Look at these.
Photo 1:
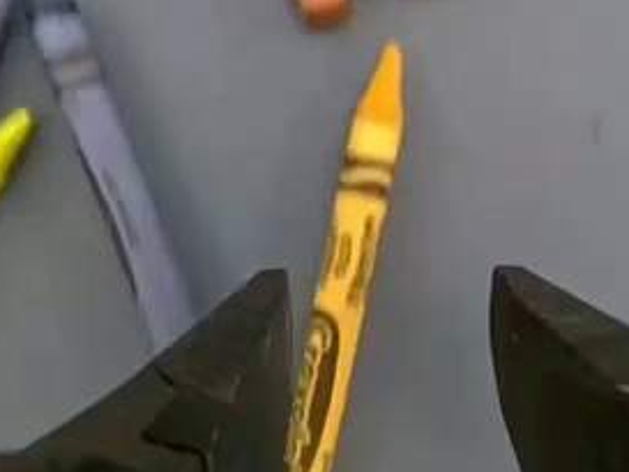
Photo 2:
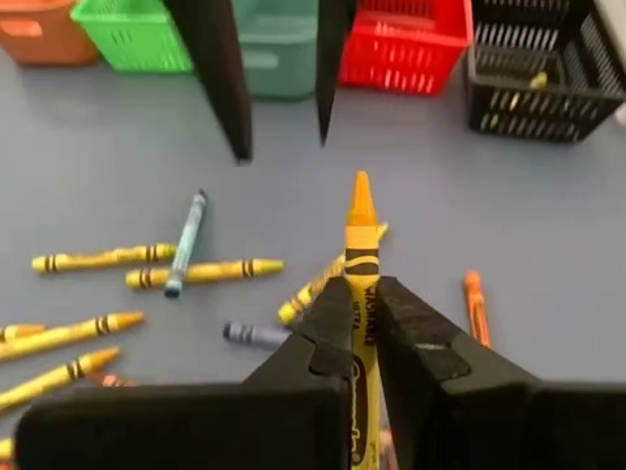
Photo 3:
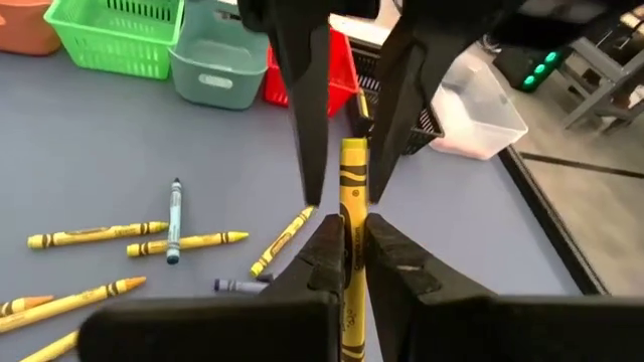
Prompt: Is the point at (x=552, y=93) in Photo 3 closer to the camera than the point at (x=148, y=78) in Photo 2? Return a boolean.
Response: false

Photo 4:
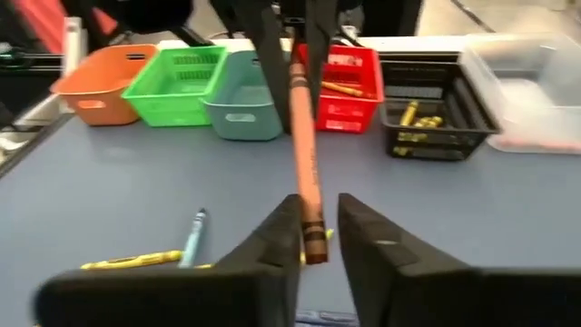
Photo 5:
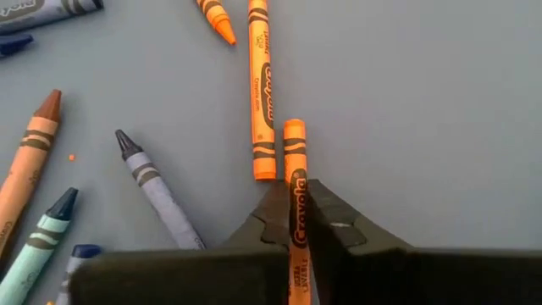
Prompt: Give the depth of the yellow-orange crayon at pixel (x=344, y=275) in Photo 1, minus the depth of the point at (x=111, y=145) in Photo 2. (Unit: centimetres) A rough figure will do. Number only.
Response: -21

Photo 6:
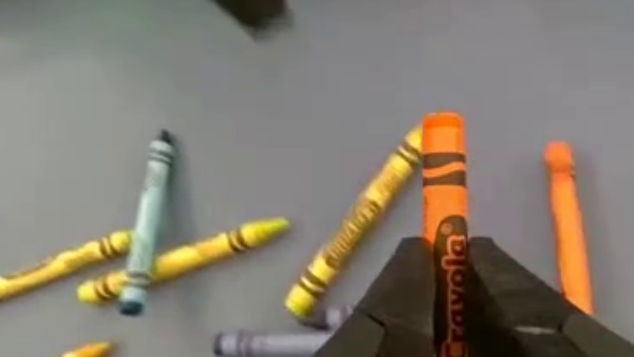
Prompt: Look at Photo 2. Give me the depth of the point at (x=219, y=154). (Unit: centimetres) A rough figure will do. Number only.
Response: 32

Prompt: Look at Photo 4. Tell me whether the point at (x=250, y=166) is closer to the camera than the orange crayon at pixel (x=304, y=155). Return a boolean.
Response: false

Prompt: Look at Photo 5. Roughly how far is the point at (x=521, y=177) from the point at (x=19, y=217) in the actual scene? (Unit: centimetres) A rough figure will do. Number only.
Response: 17

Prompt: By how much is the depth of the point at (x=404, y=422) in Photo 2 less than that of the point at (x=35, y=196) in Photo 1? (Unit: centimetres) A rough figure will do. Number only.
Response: 4

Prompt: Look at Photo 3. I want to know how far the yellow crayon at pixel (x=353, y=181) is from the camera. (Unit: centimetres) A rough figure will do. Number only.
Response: 10

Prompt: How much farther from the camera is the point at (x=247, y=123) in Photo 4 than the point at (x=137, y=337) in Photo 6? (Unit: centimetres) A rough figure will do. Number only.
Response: 12

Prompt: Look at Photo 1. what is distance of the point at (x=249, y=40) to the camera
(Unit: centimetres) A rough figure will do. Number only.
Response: 12

